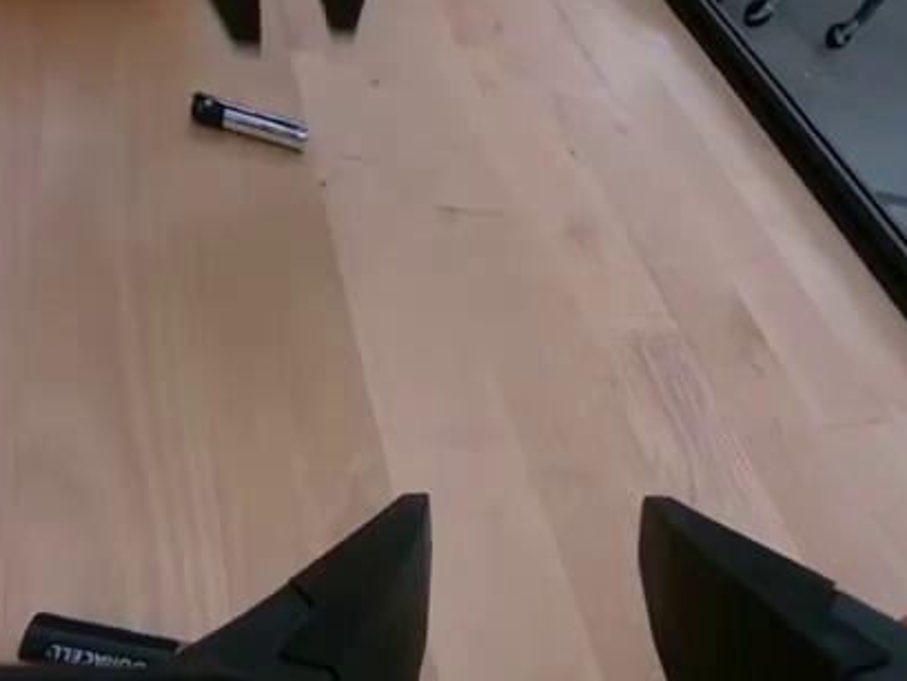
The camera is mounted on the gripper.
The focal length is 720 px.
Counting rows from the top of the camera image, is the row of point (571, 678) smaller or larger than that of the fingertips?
Larger
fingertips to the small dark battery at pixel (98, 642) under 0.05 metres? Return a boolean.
False
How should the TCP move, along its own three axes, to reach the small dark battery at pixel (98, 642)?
Left 0.088 metres, down 0.043 metres, forward 0.023 metres
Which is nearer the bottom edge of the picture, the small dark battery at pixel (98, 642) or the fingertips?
The small dark battery at pixel (98, 642)
